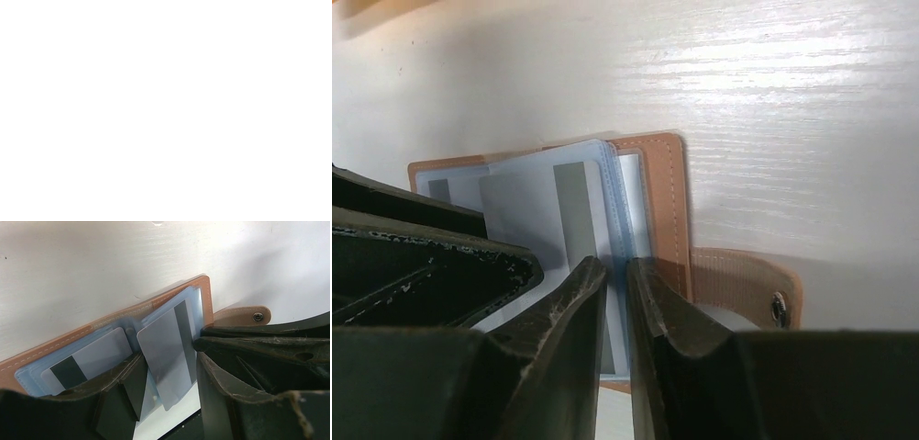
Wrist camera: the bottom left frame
The holder near (49, 349) sits 7.8cm from the gripper's fingertips.
